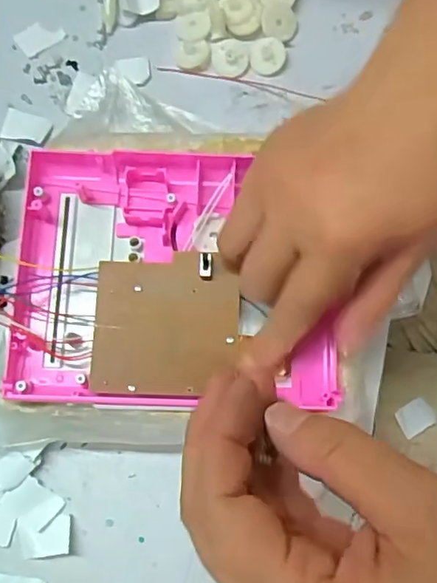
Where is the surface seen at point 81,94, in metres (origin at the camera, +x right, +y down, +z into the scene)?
(-0.084, -0.121, 0.347)

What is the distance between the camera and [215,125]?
0.346m

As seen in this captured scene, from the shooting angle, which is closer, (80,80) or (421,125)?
(421,125)

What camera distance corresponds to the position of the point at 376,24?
0.363m

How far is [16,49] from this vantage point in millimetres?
367

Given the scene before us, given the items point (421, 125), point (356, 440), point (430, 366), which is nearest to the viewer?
point (356, 440)

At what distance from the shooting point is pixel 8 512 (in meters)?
0.291

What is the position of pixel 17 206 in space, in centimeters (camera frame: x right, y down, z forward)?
(-12.2, -5.1, 33.9)

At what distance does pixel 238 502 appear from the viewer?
0.156 metres

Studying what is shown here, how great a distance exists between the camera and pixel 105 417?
0.270 m

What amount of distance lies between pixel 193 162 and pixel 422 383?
22.4 cm

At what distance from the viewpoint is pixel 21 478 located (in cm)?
29.2

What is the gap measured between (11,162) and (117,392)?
157mm

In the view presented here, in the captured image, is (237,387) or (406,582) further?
(237,387)

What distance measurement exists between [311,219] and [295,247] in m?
0.014

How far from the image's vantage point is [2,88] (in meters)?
0.361

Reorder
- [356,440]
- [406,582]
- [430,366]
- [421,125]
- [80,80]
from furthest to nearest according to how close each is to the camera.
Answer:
[430,366] > [80,80] > [421,125] > [356,440] > [406,582]

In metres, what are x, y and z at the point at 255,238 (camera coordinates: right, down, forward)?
(0.017, -0.024, 0.247)

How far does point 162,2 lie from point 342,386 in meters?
0.272

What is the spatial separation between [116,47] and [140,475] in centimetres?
26.8

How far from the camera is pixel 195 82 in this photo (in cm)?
35.8

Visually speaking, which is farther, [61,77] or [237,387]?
[61,77]

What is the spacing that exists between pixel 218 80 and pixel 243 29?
3.6 cm
